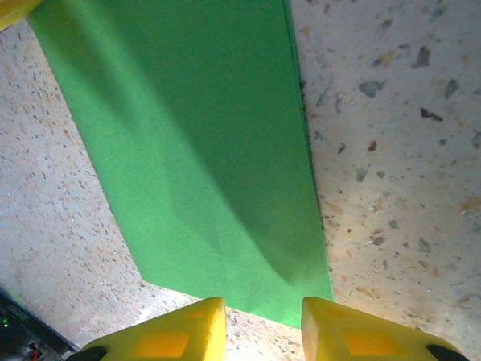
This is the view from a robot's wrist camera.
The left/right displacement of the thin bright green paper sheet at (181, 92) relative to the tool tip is 1 inch to the left.
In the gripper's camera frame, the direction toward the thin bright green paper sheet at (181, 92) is up.
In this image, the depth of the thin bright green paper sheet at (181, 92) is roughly 3 inches.
